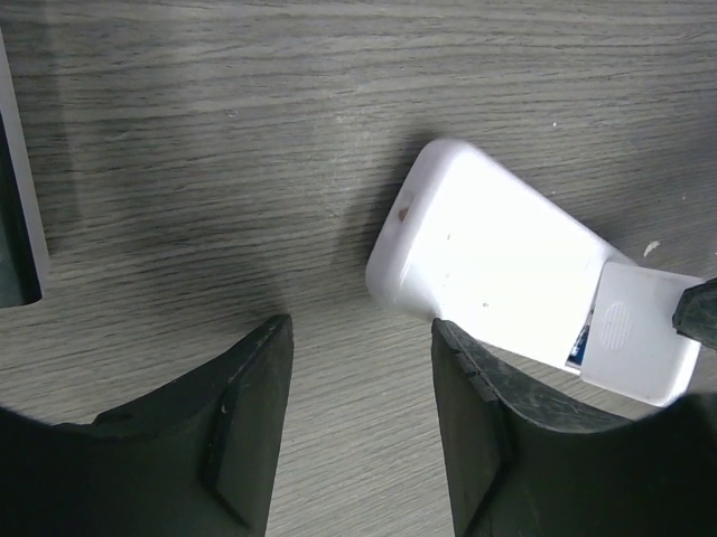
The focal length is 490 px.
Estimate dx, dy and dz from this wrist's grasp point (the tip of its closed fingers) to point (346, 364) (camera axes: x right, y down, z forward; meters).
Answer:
(-0.004, 0.015, 0.020)

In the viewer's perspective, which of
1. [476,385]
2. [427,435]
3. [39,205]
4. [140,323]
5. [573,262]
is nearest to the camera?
[476,385]

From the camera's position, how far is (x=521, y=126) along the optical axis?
164 millimetres

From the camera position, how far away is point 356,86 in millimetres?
134

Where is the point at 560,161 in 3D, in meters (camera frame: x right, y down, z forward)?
(0.075, -0.040, 0.179)

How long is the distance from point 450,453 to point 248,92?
0.331 feet

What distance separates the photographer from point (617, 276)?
185 mm

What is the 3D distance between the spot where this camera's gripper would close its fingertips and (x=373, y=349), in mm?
26

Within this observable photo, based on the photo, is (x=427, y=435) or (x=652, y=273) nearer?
(x=652, y=273)

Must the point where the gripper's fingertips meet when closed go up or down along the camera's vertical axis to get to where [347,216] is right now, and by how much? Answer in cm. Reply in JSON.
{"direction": "up", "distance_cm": 3.5}

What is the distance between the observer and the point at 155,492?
0.184 ft

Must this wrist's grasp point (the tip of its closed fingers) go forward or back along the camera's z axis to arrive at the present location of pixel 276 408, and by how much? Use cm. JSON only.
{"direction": "back", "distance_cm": 2.7}

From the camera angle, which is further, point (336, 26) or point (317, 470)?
point (317, 470)

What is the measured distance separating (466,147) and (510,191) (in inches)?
0.88

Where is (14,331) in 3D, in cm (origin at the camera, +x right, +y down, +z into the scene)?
(-8.4, 1.5, 11.9)

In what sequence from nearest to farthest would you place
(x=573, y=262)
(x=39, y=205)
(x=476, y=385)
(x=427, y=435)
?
1. (x=476, y=385)
2. (x=39, y=205)
3. (x=573, y=262)
4. (x=427, y=435)

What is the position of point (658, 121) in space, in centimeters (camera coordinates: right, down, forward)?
(12.3, -6.0, 19.4)

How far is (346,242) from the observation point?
151mm

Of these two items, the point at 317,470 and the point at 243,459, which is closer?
the point at 243,459

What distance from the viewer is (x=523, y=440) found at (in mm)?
61

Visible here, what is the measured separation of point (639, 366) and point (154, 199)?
178 millimetres

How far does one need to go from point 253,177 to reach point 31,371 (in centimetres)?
7.6

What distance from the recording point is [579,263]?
0.178 m

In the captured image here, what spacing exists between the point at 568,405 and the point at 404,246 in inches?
2.75

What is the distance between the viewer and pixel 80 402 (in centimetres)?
13.3

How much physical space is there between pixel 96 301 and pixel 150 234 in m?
0.022

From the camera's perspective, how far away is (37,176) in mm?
109
